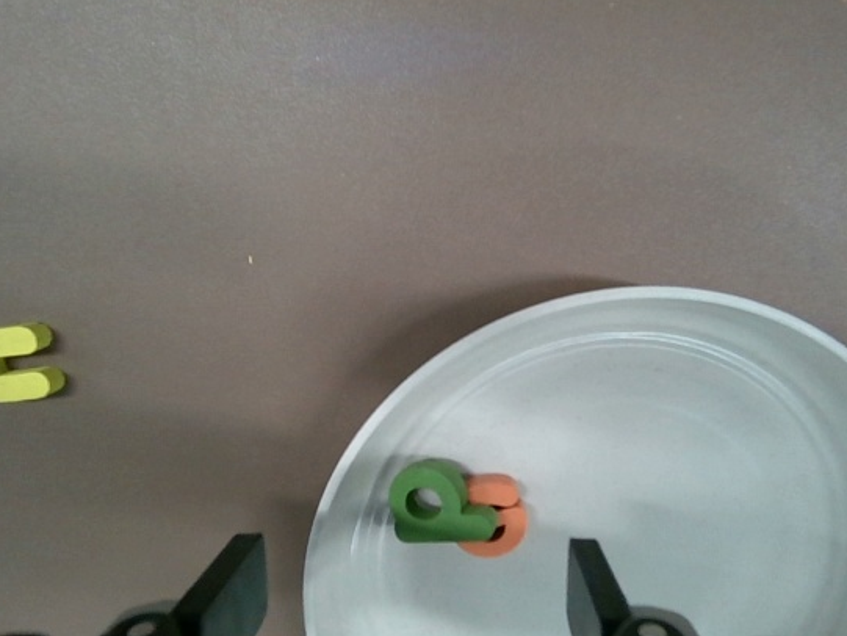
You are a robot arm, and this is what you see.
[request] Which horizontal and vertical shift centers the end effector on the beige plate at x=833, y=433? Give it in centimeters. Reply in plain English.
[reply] That's 12.6 cm to the right and 2.8 cm up.
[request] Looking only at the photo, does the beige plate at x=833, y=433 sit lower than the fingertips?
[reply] No.
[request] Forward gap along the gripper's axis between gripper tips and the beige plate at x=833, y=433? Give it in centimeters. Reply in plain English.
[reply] Still 2.4 cm.
